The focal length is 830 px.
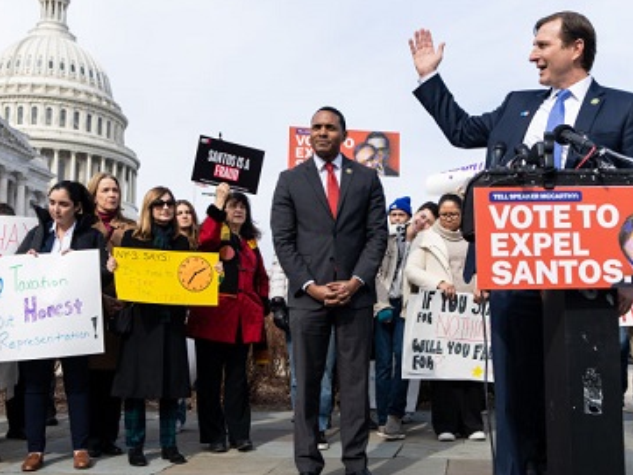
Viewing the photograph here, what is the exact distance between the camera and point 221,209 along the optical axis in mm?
6582

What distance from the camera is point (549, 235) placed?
2.51 metres

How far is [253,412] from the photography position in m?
9.11

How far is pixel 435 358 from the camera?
6.93 meters

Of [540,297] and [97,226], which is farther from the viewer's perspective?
[97,226]

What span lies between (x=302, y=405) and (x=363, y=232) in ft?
3.47

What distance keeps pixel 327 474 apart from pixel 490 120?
249 cm

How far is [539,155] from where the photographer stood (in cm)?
266

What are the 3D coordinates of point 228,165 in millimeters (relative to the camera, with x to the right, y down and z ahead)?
(-875, -719, 8318)

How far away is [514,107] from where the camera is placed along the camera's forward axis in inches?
139

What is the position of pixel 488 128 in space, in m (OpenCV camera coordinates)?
(0.78, -0.49, 3.74)

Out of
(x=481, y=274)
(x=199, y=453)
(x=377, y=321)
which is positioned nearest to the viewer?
(x=481, y=274)

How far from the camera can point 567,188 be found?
251cm

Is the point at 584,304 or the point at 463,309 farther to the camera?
the point at 463,309

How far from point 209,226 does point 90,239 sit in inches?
38.1

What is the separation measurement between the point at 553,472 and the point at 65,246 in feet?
13.1

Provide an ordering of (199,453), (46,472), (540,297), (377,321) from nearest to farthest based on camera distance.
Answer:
1. (540,297)
2. (46,472)
3. (199,453)
4. (377,321)

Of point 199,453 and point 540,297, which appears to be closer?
point 540,297

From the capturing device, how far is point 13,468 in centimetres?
531

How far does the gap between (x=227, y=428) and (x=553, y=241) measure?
4.45 m

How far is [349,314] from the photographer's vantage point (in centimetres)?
462

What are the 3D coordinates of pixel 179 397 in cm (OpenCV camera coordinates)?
(-94, 110, 574)

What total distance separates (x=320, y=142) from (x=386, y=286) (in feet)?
9.64
